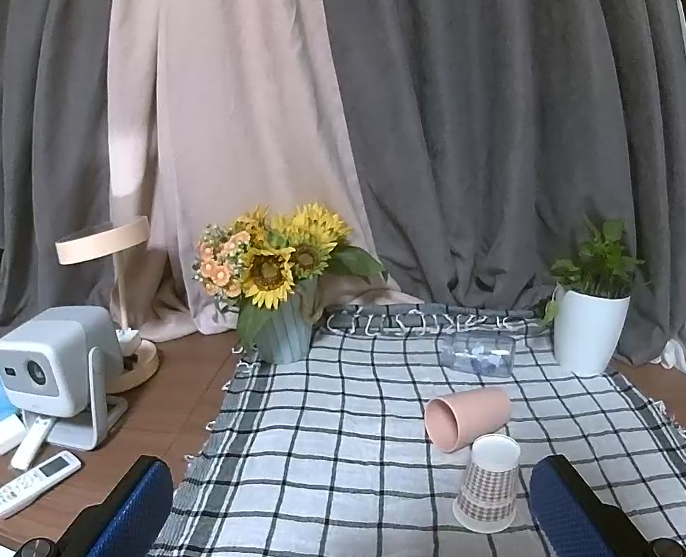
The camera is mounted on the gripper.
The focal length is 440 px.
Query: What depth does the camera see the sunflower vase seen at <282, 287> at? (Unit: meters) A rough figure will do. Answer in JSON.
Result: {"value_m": 0.63}
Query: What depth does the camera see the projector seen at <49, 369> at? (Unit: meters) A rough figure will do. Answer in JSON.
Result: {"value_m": 0.46}
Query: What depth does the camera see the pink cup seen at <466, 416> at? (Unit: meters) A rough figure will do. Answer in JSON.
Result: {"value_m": 0.50}
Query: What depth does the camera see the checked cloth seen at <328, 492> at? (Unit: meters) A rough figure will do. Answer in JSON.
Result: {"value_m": 0.46}
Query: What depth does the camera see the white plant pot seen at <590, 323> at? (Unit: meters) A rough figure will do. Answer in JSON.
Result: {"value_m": 0.63}
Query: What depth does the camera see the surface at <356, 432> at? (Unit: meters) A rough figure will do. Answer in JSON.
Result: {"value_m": 0.56}
